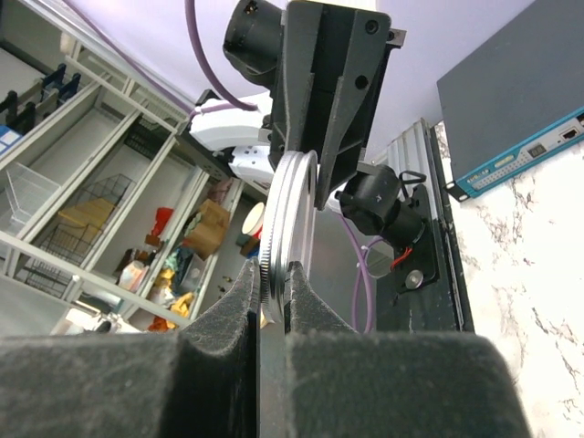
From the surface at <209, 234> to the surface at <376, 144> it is 1.63m.
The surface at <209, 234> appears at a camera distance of 2.25m.
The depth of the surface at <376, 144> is 0.81m.
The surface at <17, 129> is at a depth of 2.24m.
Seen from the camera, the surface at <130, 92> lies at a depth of 2.67m.
